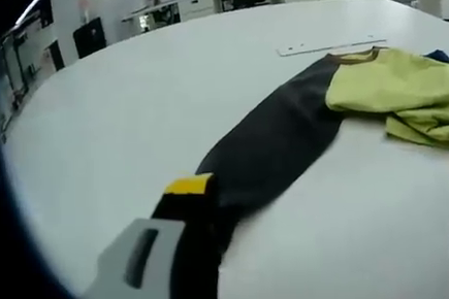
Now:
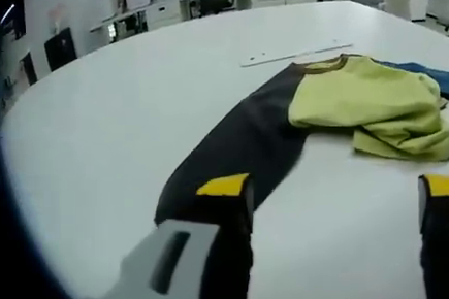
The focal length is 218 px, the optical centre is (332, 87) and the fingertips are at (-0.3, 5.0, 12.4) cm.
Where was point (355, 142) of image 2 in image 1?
[387, 127]
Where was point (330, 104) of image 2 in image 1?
[365, 92]
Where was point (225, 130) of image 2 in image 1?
[264, 112]
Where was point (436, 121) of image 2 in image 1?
out of view
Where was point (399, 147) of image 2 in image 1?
[428, 134]
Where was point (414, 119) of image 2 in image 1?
[443, 108]
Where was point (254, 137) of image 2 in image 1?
[292, 120]
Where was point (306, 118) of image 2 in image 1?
[342, 102]
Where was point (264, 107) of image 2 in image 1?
[303, 92]
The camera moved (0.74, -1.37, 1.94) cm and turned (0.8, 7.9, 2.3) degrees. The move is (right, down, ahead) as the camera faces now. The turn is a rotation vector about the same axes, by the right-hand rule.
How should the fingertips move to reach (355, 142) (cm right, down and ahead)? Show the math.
Match in image 1: (387, 127)
Lens distortion: small
Corrected for the turn = (387, 127) rotated by (-0.8, -7.9, -2.3) degrees = (358, 128)
Parallax in y = 128 - 142 = -14 px
Pixels from centre = 128 - 87 = 41 px
Depth = (focal length · move down - pixels from centre · move ahead) / parallax = (218 · (-1.37) - 41 · 1.94) / (-14) = (-298.66 - 79.54) / (-14) = -378.2 / (-14) = 27.0 cm
Right of the camera ≈ 2.9 cm
Down from the camera ≈ 7.1 cm
From the fingertips = (right, down, depth) - fingertips = (2.9, 7.1, 27.0) - (-0.3, 5.0, 12.4) = (3.2, 2.1, 14.6) cm
Between the fingers? no
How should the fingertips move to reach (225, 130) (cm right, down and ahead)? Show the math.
Match in image 1: (264, 112)
Lens distortion: too large to triangulate
Estimated depth ≈ 27.3 cm
Right of the camera ≈ -14.9 cm
Down from the camera ≈ 6.0 cm
From the fingertips = (right, down, depth) - fingertips = (-14.9, 6.0, 27.3) - (-0.3, 5.0, 12.4) = (-14.6, 1.0, 14.9) cm
Between the fingers? no
